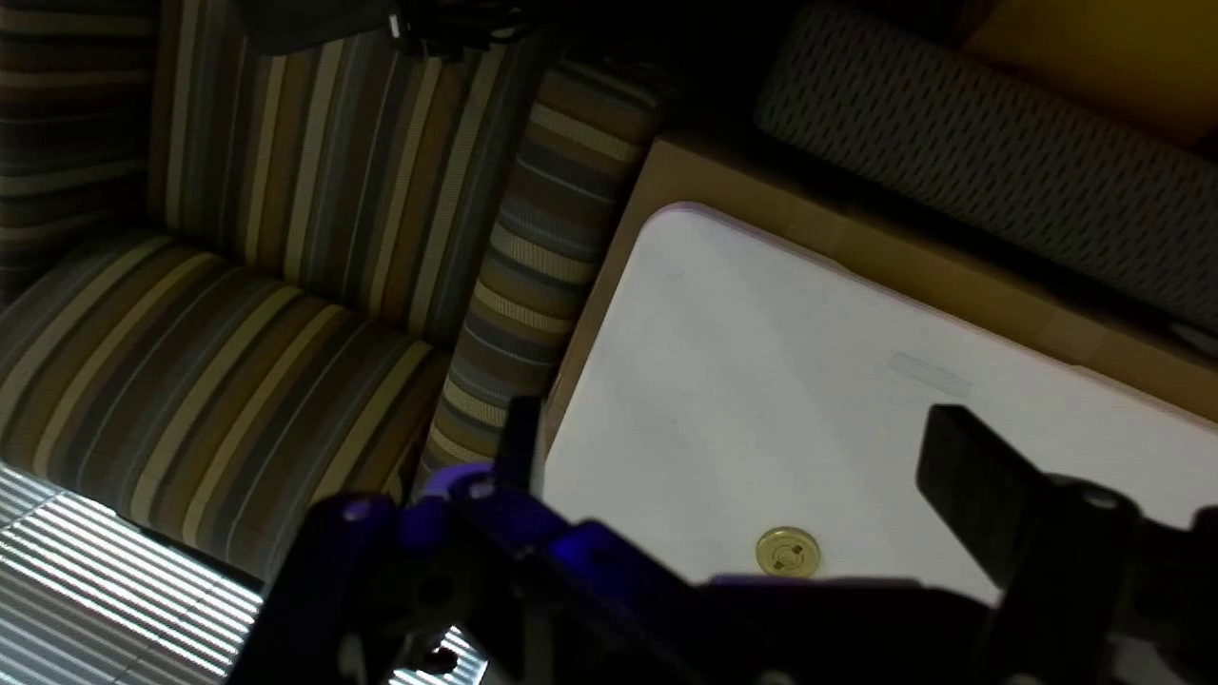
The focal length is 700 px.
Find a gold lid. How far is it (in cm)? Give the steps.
Position in the image: (788, 550)
Opposite edges: (756, 551), (819, 551)
Size in pixels = 819 - 756 = 63 px
Real size ≈ 6.7 cm
Distance = focal length * real size / size in pixels = 700 * 6.7 / 63 = 74.4 cm
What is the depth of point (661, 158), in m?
0.669
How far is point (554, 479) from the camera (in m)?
0.787
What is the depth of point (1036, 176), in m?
0.642
